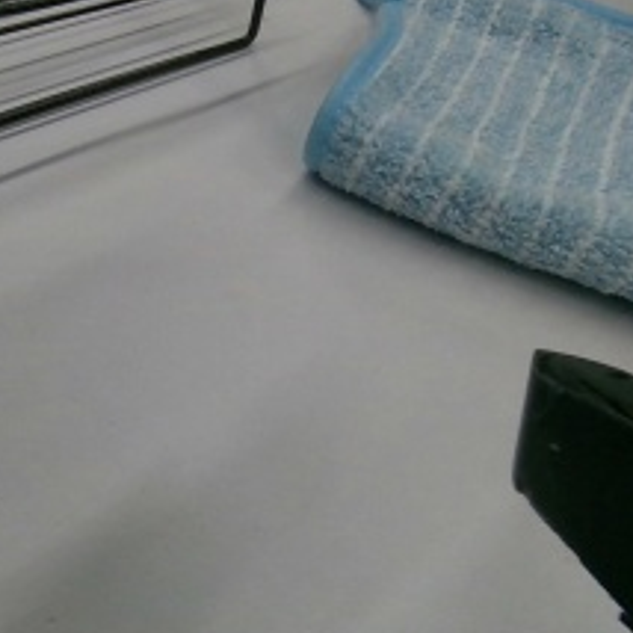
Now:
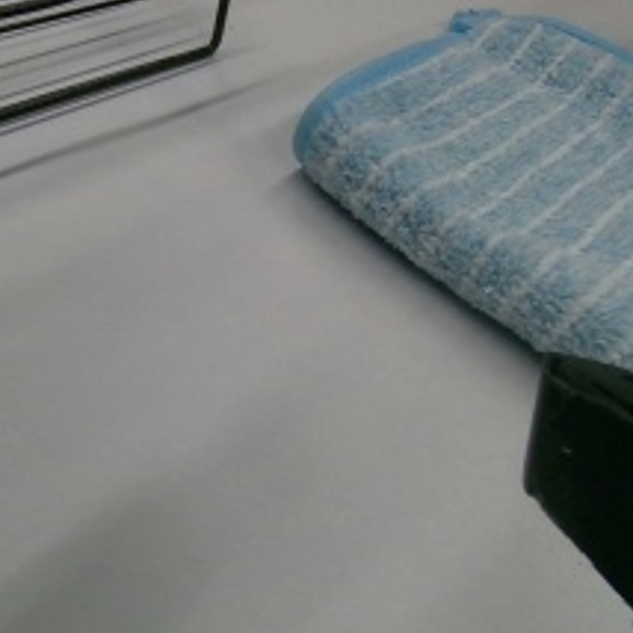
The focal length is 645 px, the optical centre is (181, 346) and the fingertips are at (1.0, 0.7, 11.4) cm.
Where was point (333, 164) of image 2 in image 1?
[362, 163]
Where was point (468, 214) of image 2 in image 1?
[505, 182]
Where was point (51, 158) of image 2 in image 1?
[95, 146]
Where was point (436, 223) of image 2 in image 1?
[487, 198]
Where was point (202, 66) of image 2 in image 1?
[239, 57]
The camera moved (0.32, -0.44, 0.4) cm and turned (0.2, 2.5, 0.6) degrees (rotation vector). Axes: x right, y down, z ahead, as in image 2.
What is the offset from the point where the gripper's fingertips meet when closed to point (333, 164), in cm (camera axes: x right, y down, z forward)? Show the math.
Match in image 1: (362, 163)
Lens distortion: small
With the camera's turn undone = (362, 163) rotated by (-0.2, -2.5, -0.6) degrees = (330, 166)
Disparity in x = 330 − 333 = -3 px, too small to triangulate
Estimated depth ≈ 20.2 cm
Right of the camera = (x − centre x) × depth ÷ focal length = (333 − 181) × 20.2 ÷ 645 = 4.8 cm
Down from the camera = (y − centre y) × depth ÷ focal length = (164 − 346) × 20.2 ÷ 645 = -5.7 cm
From the fingertips = (right, down, depth) − fingertips = (4.8, -5.7, 20.2) − (1.0, 0.7, 11.4) = (3.8, -6.4, 8.8) cm
Would the fingertips close on that exact spot? no
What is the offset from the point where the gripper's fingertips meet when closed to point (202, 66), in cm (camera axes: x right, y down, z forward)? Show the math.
Match in image 1: (239, 57)
Lens distortion: small
With the camera's turn undone = (239, 57) rotated by (-0.2, -2.5, -0.6) degrees = (208, 60)
Disparity in x = 208 − 202 = 6 px, too small to triangulate
Estimated depth ≈ 26.0 cm
Right of the camera = (x − centre x) × depth ÷ focal length = (202 − 181) × 26.0 ÷ 645 = 0.8 cm
Down from the camera = (y − centre y) × depth ÷ focal length = (66 − 346) × 26.0 ÷ 645 = -11.3 cm
From the fingertips = (right, down, depth) − fingertips = (0.8, -11.3, 26.0) − (1.0, 0.7, 11.4) = (-0.2, -12.0, 14.6) cm
Would the fingertips close on that exact spot? no
